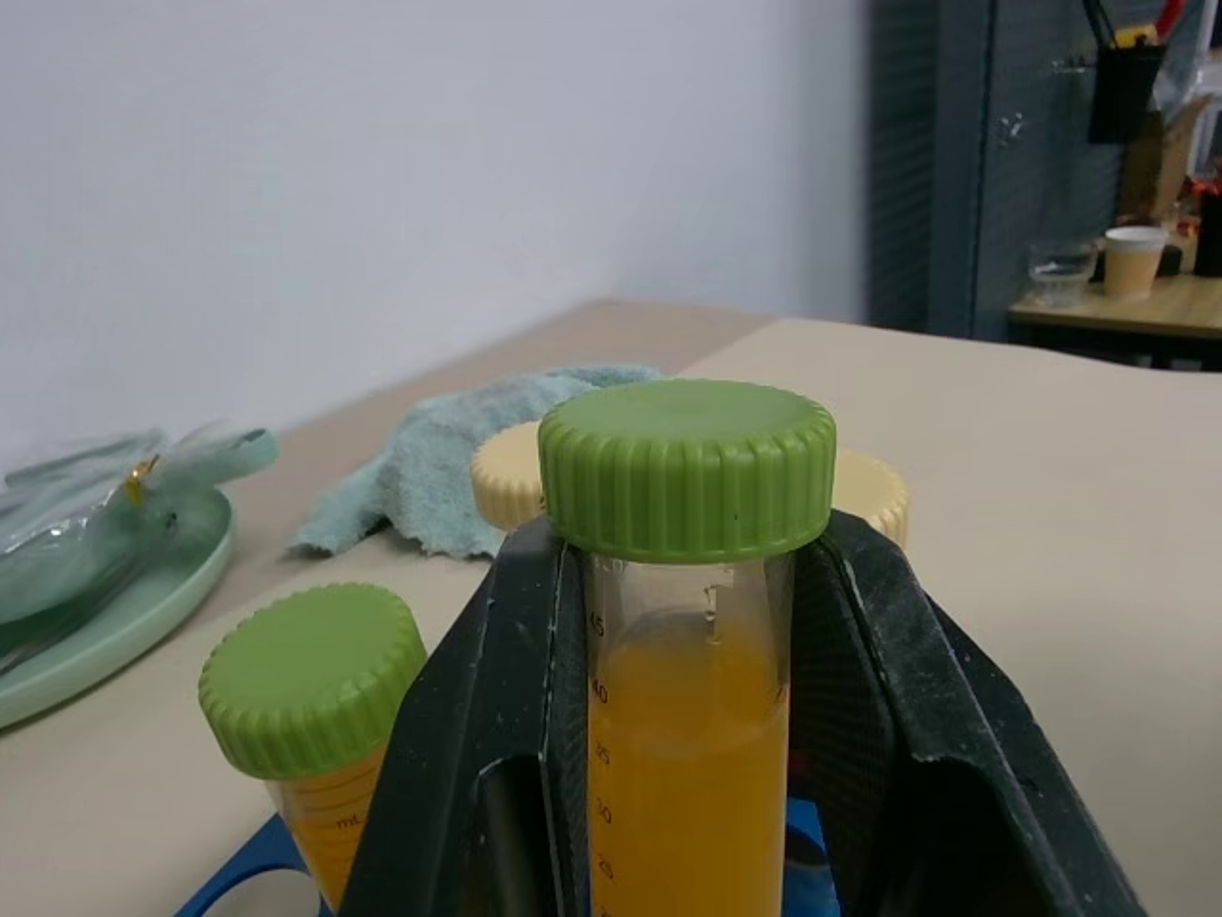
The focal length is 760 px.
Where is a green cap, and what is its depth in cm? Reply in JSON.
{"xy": [669, 469], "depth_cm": 7.0}
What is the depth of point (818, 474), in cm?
7.5
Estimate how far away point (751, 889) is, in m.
0.096
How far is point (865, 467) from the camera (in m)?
0.137
